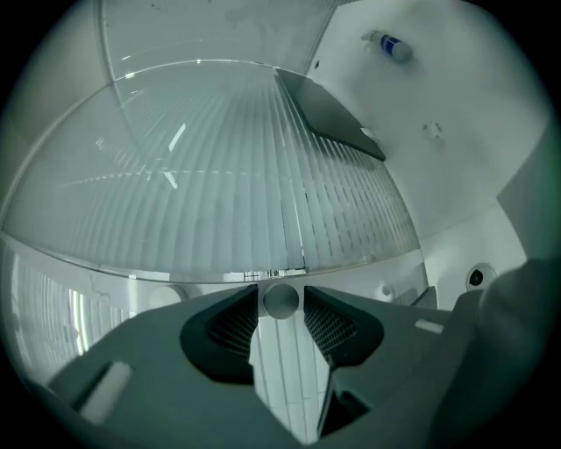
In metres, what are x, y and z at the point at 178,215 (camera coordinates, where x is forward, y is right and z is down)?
(0.139, -0.125, -0.009)

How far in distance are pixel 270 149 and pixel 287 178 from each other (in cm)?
7.2

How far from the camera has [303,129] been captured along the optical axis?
0.919 feet

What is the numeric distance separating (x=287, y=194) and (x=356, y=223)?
0.123 metres

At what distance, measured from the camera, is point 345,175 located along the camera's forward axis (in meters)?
0.243

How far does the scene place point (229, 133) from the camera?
219 millimetres

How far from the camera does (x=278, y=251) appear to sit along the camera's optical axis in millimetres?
154

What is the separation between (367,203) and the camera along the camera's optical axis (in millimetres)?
229

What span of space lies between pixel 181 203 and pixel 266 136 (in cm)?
20.0

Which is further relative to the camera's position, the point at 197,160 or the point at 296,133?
the point at 296,133

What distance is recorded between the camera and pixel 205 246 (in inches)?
5.31

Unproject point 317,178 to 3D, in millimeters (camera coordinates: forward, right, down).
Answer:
(220, 65, -77)

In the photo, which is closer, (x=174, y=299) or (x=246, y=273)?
(x=174, y=299)

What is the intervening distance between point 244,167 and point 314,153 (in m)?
0.145

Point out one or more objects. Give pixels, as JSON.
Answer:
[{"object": "tilt wand", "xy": [280, 299]}]

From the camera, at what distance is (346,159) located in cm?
26.9

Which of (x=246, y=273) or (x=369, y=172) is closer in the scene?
(x=246, y=273)

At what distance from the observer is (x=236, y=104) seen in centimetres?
27.5
